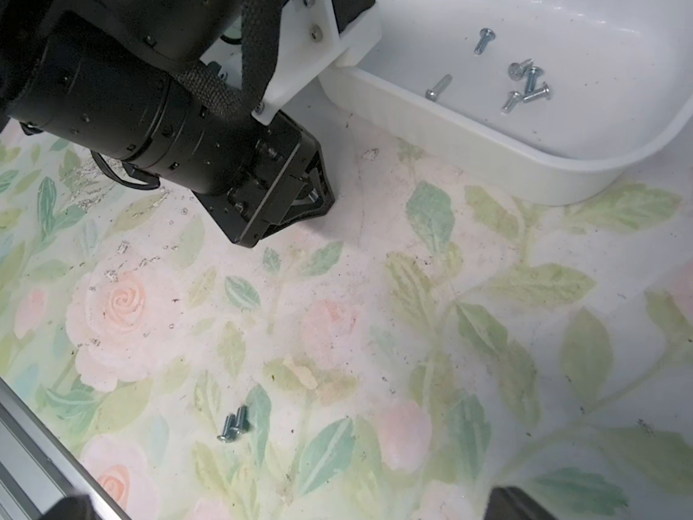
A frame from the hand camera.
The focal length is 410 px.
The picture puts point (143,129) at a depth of seven inches.
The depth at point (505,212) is twelve inches.
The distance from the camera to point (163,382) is twelve inches.
